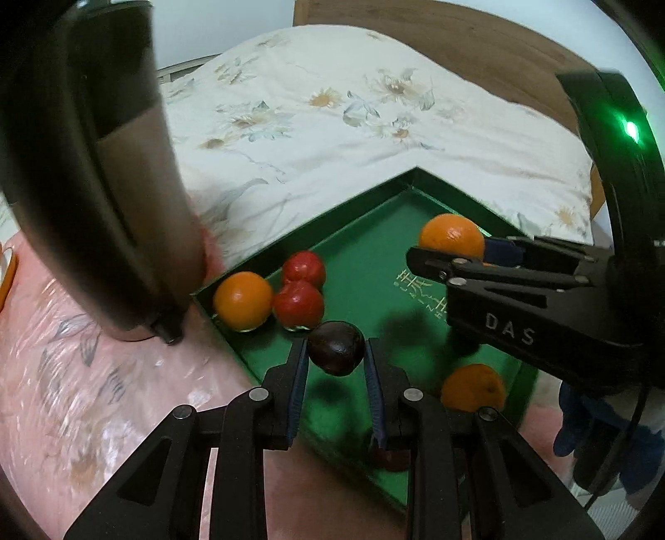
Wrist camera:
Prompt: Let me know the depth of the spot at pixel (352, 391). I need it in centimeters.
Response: ~15.2 centimeters

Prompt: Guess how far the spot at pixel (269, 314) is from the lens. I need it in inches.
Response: ~6.5 inches

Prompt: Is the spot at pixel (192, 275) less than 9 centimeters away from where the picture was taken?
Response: no

